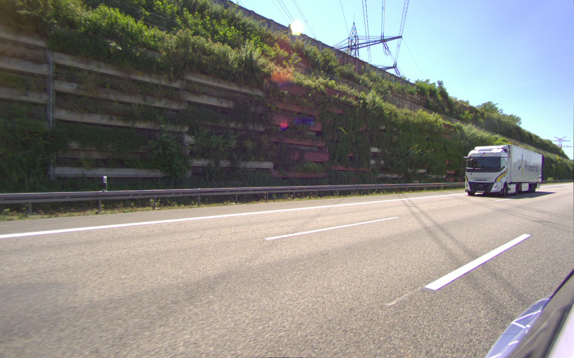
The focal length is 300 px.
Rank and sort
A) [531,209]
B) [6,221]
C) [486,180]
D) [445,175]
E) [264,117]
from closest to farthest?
[6,221] < [531,209] < [264,117] < [486,180] < [445,175]

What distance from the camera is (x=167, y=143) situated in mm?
15207

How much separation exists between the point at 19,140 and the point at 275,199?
38.8 ft

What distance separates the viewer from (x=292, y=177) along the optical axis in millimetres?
21005

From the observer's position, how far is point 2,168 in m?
11.4

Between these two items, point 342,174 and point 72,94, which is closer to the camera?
point 72,94

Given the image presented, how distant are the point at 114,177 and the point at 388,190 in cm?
2122

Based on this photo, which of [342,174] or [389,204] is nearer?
[389,204]

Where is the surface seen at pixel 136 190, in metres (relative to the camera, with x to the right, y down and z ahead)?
(-5.80, 0.56, 11.71)

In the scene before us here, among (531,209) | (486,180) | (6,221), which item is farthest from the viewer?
(486,180)

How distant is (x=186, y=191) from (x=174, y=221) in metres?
4.16

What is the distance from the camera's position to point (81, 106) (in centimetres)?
1359

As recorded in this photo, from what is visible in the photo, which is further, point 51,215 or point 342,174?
point 342,174

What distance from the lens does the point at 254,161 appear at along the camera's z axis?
63.8 ft

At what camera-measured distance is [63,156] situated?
13643 mm

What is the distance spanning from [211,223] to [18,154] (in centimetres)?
938

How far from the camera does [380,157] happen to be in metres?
29.1

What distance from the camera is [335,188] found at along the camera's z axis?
19.6 m

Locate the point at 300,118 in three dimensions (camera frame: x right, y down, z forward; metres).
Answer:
(1.37, -4.22, 22.71)

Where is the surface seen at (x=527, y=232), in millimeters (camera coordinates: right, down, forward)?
(6393, 1425, 7758)

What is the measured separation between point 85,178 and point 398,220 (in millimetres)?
12917

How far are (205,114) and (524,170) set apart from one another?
27.0 metres

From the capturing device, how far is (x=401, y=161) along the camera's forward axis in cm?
3045
